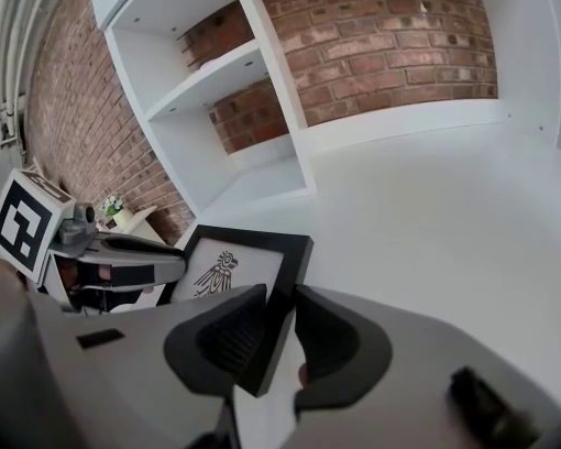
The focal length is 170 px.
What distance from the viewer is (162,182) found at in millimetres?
723

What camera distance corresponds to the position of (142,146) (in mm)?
602

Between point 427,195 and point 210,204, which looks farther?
point 210,204

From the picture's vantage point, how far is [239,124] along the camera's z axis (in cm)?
50.3

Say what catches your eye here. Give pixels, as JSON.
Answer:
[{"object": "red brick wall", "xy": [386, 21]}]

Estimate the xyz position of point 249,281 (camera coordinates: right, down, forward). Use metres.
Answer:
(-0.026, 0.047, 0.134)

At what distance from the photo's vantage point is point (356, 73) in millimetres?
342

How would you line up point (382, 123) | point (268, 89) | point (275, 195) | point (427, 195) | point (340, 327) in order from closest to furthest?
point (340, 327) < point (427, 195) < point (275, 195) < point (382, 123) < point (268, 89)

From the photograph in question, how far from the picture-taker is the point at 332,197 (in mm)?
260

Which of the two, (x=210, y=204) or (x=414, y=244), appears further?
(x=210, y=204)

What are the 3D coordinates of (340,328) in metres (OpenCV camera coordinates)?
(0.027, 0.048, 0.068)

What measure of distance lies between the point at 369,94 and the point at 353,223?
1.520ft

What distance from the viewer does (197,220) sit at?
368 millimetres

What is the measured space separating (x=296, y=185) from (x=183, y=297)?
249 mm

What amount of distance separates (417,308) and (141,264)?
0.773ft

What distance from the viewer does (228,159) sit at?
49.8 centimetres

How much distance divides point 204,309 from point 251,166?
50.6 cm

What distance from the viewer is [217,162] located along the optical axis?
445mm
